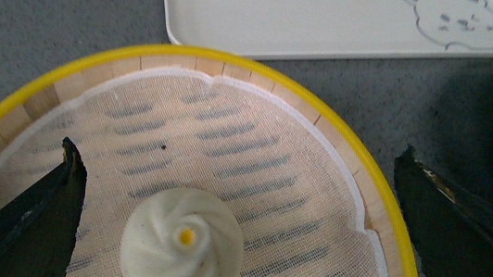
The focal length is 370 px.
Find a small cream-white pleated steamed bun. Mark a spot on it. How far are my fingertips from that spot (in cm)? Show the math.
Where the fingertips would meet: pixel (236, 168), depth ~ 10.2 cm
Small cream-white pleated steamed bun: pixel (182, 238), depth ~ 15.7 cm
Ahead = object depth - fingertip depth = 15.7 - 10.2 = 5.5 cm
Right of the fingertips ~ -1.8 cm
Down from the fingertips ~ 4.2 cm
Straight-line distance = sqrt(ahead**2 + right**2 + down**2) = sqrt(5.5**2 + (-1.8)**2 + 4.2**2) = 7.2 cm
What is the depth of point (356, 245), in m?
0.192
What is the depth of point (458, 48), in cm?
35.8
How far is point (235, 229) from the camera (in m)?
0.175
